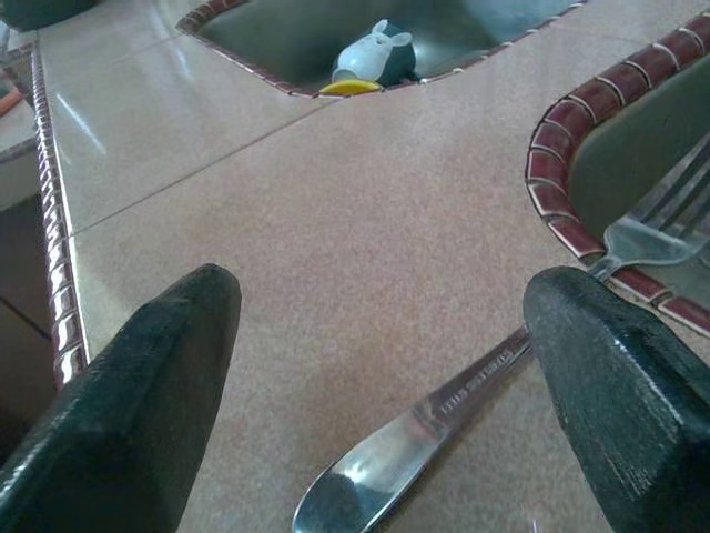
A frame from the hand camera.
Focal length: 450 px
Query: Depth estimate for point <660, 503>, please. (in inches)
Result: 2.4 in from the camera.
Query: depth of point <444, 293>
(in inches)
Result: It's about 5.3 in away.
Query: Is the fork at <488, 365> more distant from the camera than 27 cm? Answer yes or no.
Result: No
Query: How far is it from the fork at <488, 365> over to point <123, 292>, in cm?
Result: It comes to 13.6 cm.
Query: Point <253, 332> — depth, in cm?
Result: That's 14.1 cm.
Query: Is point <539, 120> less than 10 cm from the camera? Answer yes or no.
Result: No
